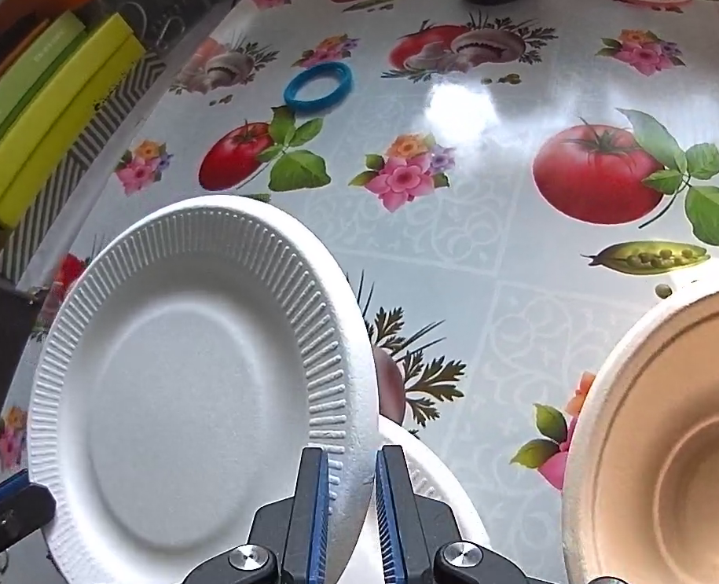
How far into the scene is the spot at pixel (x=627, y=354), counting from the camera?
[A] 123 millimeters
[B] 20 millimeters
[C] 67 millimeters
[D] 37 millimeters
A

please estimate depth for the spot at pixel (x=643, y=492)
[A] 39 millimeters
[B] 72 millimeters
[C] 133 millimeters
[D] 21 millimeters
C

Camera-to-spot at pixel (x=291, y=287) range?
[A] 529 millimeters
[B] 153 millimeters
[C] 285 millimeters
B

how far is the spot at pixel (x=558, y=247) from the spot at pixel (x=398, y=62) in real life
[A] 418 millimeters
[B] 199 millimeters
B

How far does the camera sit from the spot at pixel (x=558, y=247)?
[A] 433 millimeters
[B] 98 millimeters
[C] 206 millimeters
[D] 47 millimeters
C

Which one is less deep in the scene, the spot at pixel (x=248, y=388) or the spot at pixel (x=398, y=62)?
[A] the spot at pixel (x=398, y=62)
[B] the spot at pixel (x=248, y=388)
B

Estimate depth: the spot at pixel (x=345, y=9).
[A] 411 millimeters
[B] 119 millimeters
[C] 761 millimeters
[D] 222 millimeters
A

